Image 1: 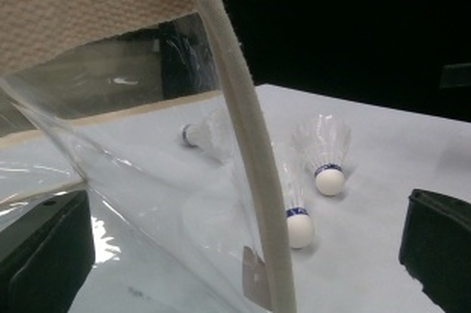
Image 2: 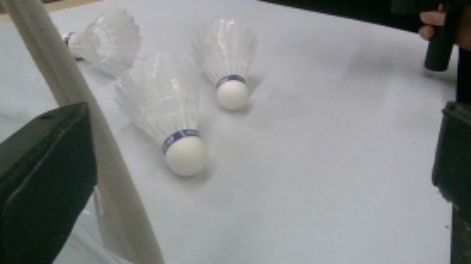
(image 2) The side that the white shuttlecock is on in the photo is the left.
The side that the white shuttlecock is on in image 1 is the right.
